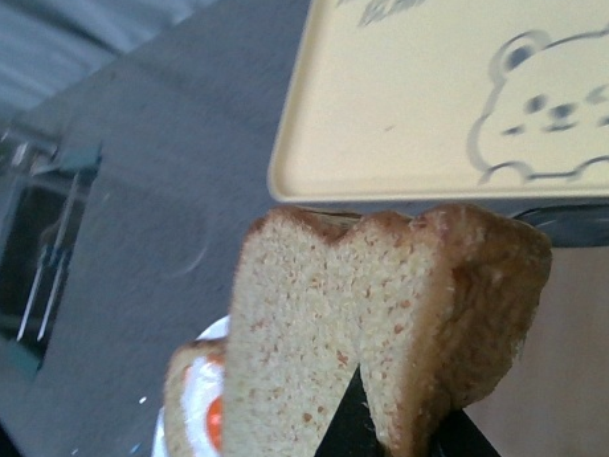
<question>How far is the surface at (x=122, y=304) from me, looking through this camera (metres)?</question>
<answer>about 0.633 m</answer>
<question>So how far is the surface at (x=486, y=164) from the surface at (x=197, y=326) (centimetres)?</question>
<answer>about 30.4 cm</answer>
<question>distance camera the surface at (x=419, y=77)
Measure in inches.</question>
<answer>about 13.5 in</answer>
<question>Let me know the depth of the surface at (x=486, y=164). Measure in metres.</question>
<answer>about 0.282 m</answer>
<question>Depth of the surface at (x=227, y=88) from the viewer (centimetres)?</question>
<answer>about 56.1 cm</answer>
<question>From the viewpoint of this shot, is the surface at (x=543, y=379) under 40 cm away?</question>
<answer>yes</answer>
